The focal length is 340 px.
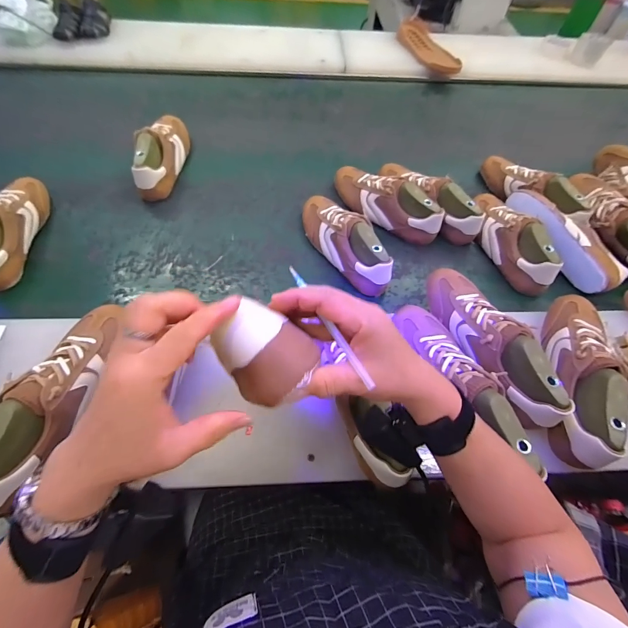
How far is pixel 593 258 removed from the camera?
0.641 meters

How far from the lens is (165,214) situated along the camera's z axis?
2.351ft

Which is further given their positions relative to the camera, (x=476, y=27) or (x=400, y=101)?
(x=476, y=27)

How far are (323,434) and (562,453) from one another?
31.6cm

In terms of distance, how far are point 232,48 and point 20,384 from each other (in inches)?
45.42

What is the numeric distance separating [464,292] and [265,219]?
424 mm

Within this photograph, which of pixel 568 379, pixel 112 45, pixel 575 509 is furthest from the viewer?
pixel 112 45

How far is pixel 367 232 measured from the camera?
1.965 feet

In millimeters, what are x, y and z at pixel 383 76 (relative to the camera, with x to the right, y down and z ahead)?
(215, -737, 1047)

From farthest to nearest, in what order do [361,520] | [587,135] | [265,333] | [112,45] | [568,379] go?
[112,45], [587,135], [361,520], [568,379], [265,333]

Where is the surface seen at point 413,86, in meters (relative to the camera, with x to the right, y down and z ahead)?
(0.308, -0.704, 1.048)

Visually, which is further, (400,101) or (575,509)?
(400,101)

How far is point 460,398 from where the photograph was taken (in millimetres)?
291

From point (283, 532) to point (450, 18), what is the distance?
1.645 meters

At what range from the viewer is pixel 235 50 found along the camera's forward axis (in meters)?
1.068

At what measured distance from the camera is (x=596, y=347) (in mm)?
454

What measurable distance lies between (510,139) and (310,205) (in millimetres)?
640

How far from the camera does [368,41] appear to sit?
1059 millimetres

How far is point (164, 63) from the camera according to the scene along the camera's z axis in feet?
3.362

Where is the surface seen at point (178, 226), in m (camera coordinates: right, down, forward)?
(-0.277, -0.180, 0.692)

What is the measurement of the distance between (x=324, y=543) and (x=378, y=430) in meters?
0.247

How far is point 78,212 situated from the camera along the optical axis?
0.705m
